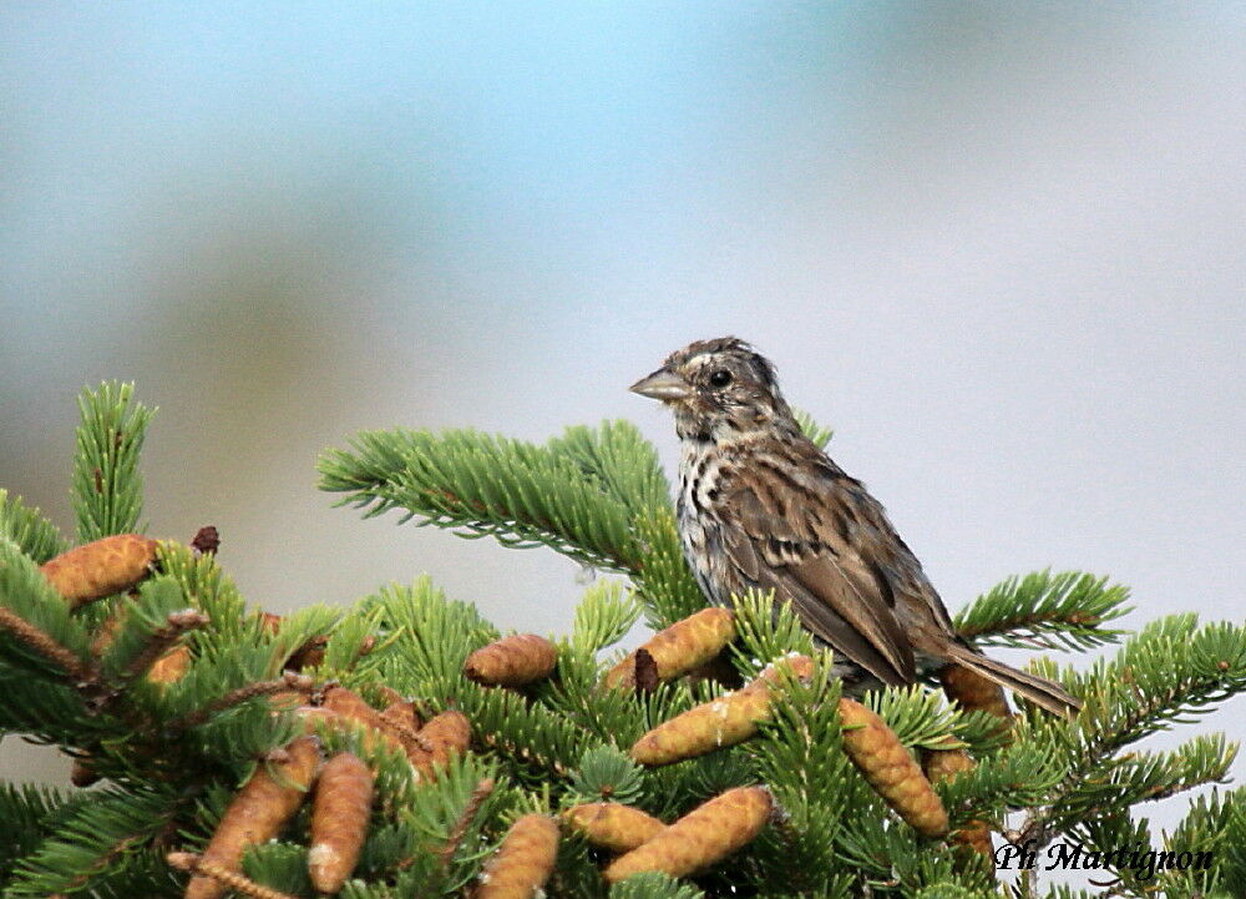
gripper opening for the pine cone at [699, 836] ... 0.014 m
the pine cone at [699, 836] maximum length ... 0.045 m
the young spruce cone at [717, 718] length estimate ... 0.051 m
